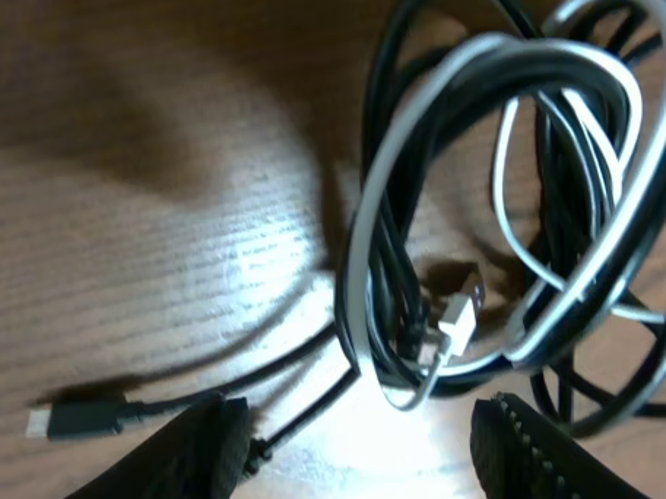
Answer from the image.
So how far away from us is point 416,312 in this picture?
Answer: 128mm
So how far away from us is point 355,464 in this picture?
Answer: 187mm
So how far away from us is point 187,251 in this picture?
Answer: 139mm
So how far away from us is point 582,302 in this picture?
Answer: 121mm
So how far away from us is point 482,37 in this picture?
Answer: 118mm
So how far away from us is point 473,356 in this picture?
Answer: 174mm
